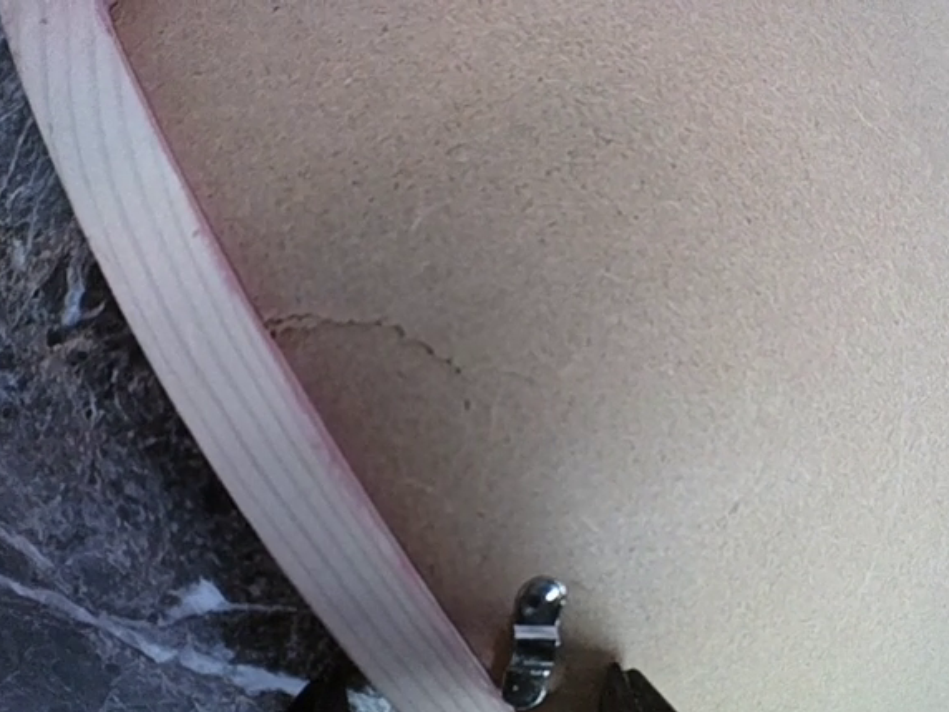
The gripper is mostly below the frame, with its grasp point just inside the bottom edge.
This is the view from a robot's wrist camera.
Operator: Operator question: is the small metal clip to the gripper's left in this view?
Robot: no
Operator: From the wrist camera's point of view, how high or low is the small metal clip relative to the gripper's aim, in millimetres? Count up as positive.
Robot: +19
Operator: How far in front of the tool tip does the small metal clip sit along the tool axis, ignoring sideways offset, in millimetres?
Robot: 7
